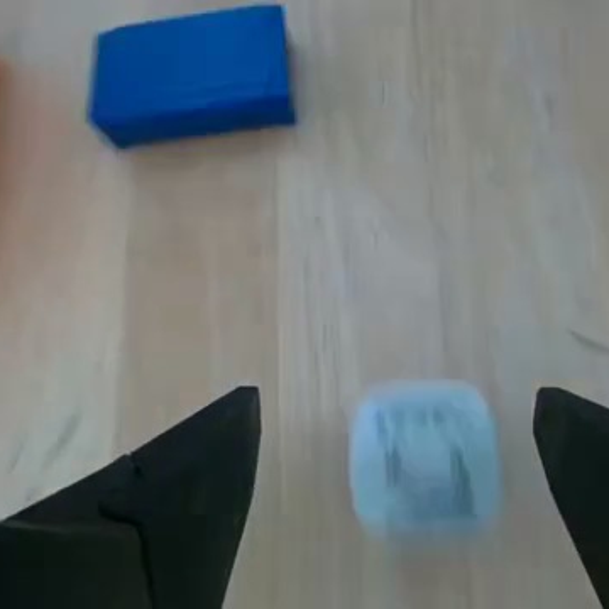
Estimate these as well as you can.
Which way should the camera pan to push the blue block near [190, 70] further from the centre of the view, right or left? Right.
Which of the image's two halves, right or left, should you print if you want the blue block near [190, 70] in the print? Left.
